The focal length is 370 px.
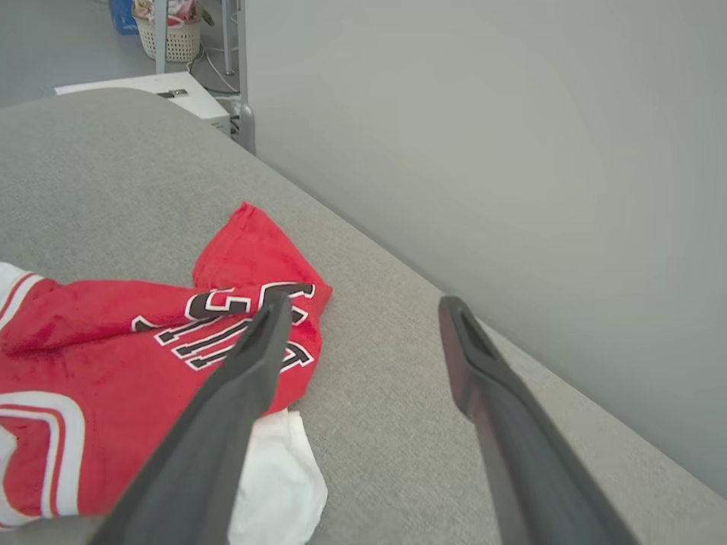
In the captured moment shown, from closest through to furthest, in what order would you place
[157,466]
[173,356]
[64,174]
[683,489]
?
[157,466] < [173,356] < [683,489] < [64,174]

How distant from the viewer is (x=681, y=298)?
41.1 cm

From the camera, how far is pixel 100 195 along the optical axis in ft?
1.251

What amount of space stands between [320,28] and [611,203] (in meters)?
0.479

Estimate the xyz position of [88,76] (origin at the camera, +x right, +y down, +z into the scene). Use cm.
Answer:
(-94.8, -67.7, 122.0)

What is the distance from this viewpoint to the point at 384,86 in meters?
0.539

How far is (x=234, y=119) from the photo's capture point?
935 millimetres

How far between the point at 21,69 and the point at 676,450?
1966 millimetres

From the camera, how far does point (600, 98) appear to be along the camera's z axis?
1.226ft

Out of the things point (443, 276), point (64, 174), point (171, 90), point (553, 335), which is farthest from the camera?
point (171, 90)

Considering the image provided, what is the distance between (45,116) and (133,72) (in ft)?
3.435

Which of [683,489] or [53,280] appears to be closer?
[53,280]

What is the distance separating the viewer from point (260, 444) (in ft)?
0.754

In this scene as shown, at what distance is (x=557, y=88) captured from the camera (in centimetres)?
39.5

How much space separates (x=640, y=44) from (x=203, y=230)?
45.0 cm

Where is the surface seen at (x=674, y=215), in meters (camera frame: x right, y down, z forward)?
(0.316, -0.058, 0.379)

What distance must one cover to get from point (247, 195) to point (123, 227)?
13.5 cm

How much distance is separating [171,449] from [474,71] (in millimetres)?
497

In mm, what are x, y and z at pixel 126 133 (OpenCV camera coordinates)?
(-308, -181, 467)

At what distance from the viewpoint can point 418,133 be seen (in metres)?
0.540

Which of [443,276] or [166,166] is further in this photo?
[443,276]

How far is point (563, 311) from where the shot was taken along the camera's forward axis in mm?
516

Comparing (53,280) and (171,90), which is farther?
(171,90)
